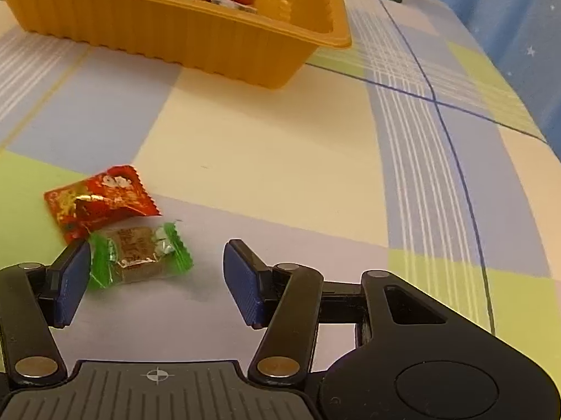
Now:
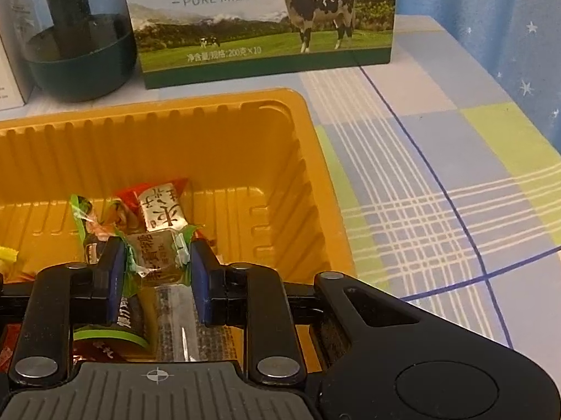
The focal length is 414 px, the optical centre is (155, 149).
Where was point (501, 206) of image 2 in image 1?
[457, 83]
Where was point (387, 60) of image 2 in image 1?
[399, 0]
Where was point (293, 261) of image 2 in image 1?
[303, 17]
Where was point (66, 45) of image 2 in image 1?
out of view
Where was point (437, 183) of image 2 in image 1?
[411, 53]
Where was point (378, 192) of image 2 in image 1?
[367, 38]
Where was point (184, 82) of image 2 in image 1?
out of view
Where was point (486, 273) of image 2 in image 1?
[436, 100]
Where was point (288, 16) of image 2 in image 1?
out of view
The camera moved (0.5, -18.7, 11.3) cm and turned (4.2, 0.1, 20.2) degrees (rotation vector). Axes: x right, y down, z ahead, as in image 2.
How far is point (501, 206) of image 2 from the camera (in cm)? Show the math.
Match in image 1: (457, 83)
Lens distortion: too large to triangulate
Depth by eye ≈ 23.0 cm
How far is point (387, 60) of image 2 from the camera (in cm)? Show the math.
Match in image 1: (399, 0)
Lens distortion: too large to triangulate
Depth by eye ≈ 39.5 cm
